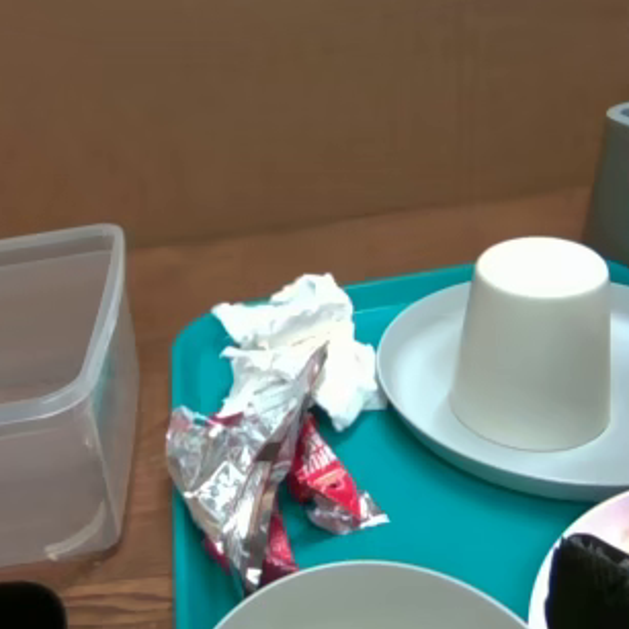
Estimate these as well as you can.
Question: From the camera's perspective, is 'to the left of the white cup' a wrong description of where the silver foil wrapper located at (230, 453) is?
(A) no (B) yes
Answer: A

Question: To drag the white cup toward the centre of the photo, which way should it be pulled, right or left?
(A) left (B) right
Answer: A

